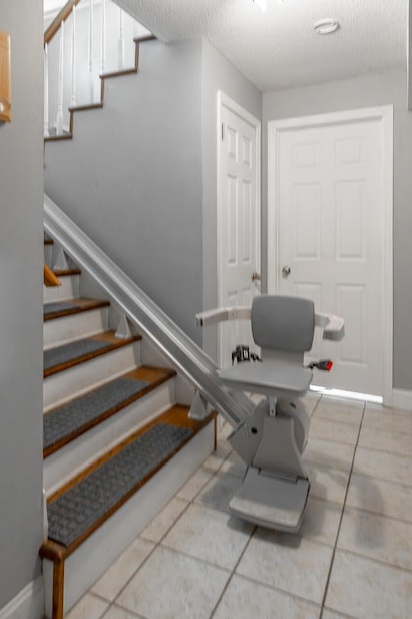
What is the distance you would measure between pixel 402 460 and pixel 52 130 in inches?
127

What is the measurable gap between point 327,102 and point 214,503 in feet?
9.77

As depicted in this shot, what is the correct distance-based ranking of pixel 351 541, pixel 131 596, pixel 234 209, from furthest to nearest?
pixel 234 209
pixel 351 541
pixel 131 596

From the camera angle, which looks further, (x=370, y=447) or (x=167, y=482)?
(x=370, y=447)

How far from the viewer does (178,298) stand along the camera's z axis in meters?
2.83

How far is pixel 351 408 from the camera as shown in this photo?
3552 mm

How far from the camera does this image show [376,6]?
225 cm

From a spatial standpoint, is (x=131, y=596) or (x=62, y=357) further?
(x=62, y=357)

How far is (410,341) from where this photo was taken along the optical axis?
348 centimetres

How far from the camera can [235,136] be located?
316 cm

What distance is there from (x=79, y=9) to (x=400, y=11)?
7.63 ft

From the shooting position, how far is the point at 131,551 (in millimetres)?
1938

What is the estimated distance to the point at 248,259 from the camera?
11.7ft

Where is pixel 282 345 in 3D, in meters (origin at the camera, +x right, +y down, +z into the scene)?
(0.39, 0.17, 2.40)

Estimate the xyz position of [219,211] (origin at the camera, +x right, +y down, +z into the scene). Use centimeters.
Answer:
(8, -67, 290)

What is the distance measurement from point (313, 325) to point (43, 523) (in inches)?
58.1

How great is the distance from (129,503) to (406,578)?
1078 mm

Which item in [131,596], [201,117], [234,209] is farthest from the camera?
[234,209]

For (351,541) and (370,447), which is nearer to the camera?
(351,541)

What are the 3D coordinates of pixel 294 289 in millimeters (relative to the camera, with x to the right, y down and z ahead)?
(736, -195, 3820)

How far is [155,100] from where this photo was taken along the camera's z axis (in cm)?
269

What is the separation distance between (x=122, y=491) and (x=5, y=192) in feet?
4.14

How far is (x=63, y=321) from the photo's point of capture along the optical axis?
2.56 meters
